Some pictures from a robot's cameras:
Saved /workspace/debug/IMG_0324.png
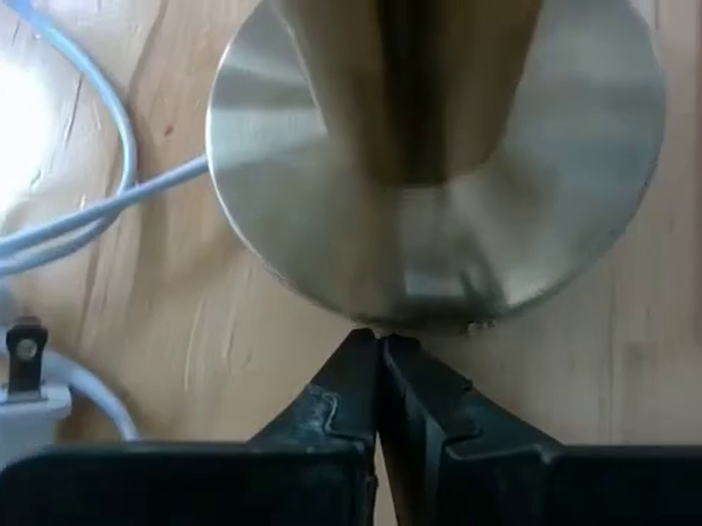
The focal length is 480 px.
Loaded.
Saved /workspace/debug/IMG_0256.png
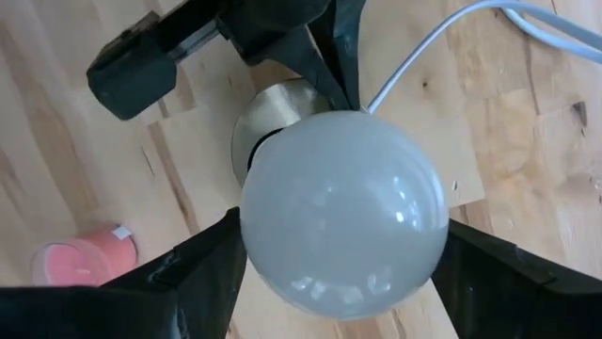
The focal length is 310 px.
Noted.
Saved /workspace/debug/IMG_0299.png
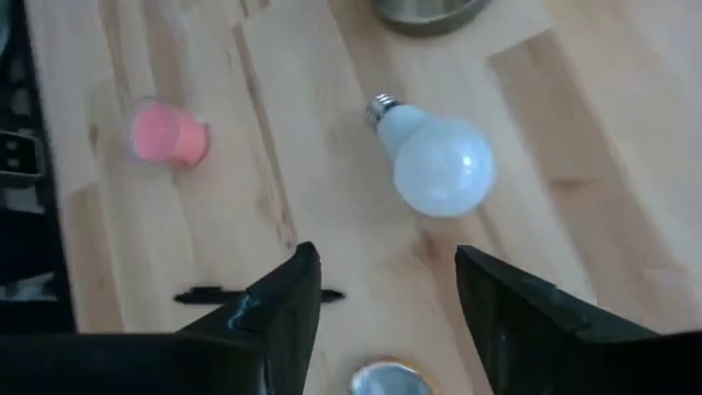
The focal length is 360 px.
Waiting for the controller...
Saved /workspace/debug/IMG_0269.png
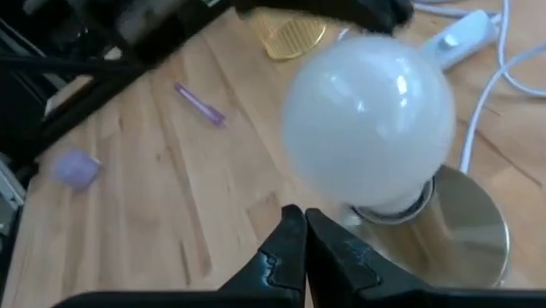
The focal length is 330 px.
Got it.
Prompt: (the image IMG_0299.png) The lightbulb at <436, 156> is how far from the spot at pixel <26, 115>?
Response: 42.3 cm.

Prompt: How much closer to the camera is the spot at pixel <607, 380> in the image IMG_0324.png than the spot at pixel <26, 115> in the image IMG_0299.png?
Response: 26.6 cm.

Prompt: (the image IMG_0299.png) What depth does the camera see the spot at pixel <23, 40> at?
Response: 38.9 cm.

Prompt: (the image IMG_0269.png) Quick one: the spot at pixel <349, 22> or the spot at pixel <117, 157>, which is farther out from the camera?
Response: The spot at pixel <117, 157>.

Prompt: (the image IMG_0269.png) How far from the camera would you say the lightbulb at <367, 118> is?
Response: 10.0 cm.

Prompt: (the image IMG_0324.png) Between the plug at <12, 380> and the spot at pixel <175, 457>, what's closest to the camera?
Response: The spot at pixel <175, 457>.

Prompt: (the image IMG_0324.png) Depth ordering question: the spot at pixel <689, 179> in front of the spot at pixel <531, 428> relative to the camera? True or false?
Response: False.

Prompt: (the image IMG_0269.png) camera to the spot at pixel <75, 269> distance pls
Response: 35.1 cm.

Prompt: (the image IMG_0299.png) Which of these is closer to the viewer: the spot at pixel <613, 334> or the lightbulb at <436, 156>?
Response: The spot at pixel <613, 334>.

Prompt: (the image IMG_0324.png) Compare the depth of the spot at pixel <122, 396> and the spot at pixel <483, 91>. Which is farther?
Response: The spot at pixel <122, 396>.

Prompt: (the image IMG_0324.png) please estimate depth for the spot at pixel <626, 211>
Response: 9.3 cm.

